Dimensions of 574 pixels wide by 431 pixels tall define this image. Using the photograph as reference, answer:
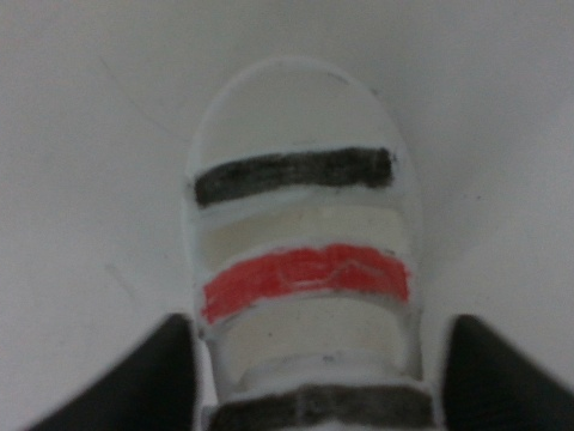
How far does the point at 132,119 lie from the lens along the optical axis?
145mm

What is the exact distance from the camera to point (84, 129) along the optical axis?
14.5 centimetres

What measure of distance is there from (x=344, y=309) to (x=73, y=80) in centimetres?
9.9

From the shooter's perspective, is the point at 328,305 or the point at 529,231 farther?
the point at 529,231

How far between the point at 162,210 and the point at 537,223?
0.098 meters

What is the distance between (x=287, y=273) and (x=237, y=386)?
21 mm

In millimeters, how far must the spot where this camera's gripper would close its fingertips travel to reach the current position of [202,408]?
35

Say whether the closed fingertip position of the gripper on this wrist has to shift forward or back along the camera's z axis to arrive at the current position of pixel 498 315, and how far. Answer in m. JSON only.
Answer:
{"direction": "forward", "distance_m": 0.022}

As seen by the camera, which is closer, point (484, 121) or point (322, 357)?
point (322, 357)

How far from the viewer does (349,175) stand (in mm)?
101

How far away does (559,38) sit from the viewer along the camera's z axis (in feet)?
0.463

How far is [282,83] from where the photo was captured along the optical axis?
4.17 inches

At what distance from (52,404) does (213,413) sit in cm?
6.9

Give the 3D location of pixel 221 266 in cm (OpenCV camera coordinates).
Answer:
(-1.2, 1.0, 10.2)

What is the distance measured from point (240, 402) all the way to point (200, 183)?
0.042 meters

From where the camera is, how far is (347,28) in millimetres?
143

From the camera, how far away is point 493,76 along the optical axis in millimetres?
141

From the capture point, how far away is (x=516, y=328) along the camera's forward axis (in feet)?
0.462

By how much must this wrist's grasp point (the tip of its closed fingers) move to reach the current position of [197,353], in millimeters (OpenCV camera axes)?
(-28, 2, 17)

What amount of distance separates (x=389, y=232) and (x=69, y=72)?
9.7 cm

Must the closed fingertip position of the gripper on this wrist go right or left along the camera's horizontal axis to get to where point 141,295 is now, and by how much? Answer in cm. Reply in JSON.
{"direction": "left", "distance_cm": 4.5}

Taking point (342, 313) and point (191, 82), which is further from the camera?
point (191, 82)

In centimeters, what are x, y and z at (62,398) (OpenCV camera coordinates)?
(-6.0, 4.9, 14.4)

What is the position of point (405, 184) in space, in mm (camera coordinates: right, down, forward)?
(31, -8, 140)

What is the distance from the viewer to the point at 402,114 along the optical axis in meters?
0.142
